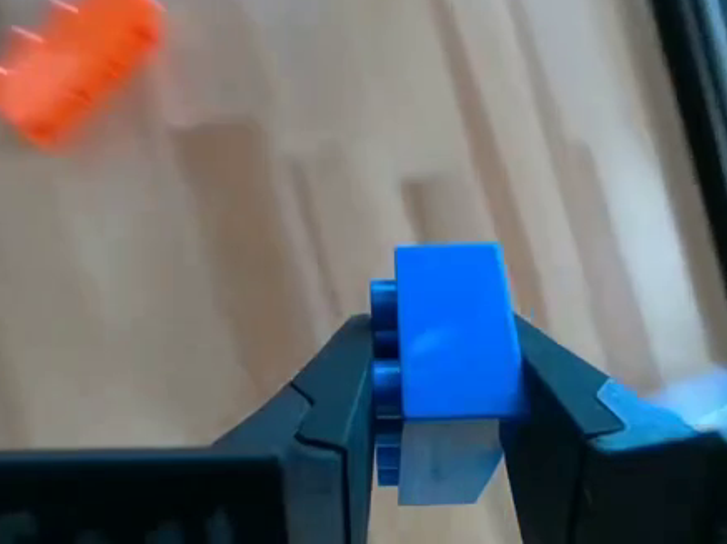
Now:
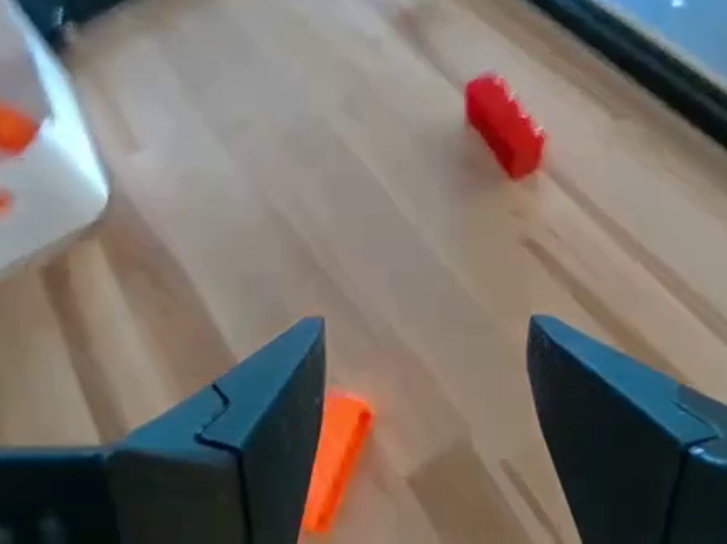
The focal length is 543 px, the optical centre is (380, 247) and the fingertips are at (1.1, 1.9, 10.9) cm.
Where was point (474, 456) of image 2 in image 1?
[265, 142]
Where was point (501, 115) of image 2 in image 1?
out of view
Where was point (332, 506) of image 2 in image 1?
[65, 117]
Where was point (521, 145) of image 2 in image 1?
out of view
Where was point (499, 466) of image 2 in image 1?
[289, 167]
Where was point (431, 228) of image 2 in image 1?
out of view
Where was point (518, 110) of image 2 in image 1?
out of view
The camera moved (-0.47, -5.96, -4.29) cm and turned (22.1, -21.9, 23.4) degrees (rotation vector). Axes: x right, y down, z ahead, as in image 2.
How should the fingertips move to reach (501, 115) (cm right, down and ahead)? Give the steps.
Match in image 1: out of view, so can't triangulate
Depth: about 34.5 cm
Right of the camera = (x - centre x) * depth / focal length = (501 - 380) * 34.5 / 543 = 7.7 cm
Down from the camera = (y - centre y) * depth / focal length = (115 - 247) * 34.5 / 543 = -8.4 cm
Offset = (right, down, depth) - fingertips = (7.7, -8.4, 34.5) - (1.1, 1.9, 10.9) = (6.6, -10.3, 23.6) cm
Would closing now pinch that exact spot? no
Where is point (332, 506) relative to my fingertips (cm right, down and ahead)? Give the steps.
Match in image 1: (65, 117)
Lens distortion: small
Corrected for the turn = (65, 117) rotated by (-22.1, 21.9, -23.4) degrees = (314, 411)
Shift in y = 411 - 506 = -95 px
Pixels from centre = 411 - 247 = 164 px
Depth = (focal length * move down - pixels from centre * move ahead) / shift = (543 * (-5.96) - 164 * (-4.29)) / (-95) = (-3236.28 - (-703.56)) / (-95) = -2532.72 / (-95) = 26.7 cm
Right of the camera: about -2.4 cm
Down from the camera: about 12.9 cm
Offset = (right, down, depth) - fingertips = (-2.4, 12.9, 26.7) - (1.1, 1.9, 10.9) = (-3.5, 11.0, 15.8) cm
Would closing now pinch that exact spot? no
